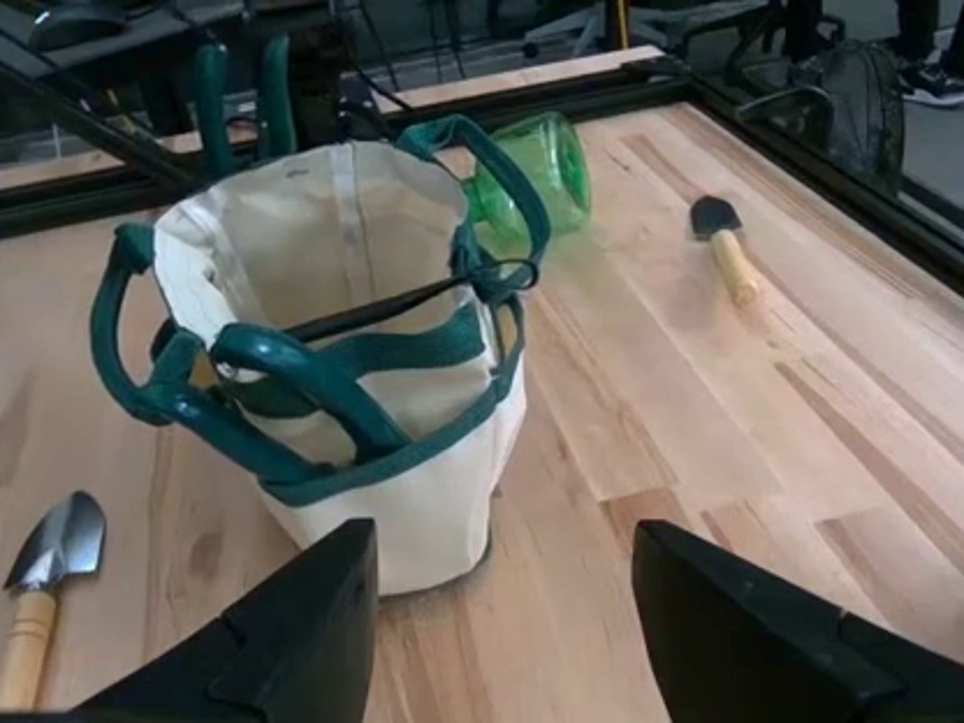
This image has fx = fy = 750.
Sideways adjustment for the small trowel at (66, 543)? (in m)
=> Left by 0.212 meters.
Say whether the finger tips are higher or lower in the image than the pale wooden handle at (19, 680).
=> Higher.
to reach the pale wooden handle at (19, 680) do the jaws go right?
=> No.
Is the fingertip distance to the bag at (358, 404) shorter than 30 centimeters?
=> Yes.
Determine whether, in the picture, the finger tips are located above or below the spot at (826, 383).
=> Below.
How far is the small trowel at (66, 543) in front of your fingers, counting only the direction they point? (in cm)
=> ~24.8 centimeters.
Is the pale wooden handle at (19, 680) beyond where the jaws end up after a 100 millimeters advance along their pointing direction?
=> Yes.
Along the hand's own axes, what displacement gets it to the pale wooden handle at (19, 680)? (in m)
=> Left by 0.200 meters, then down by 0.168 meters, then forward by 0.170 meters.
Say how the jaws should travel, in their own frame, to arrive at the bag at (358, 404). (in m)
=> Left by 0.041 meters, then down by 0.030 meters, then forward by 0.147 meters.
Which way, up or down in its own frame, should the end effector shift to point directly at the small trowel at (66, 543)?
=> Down.
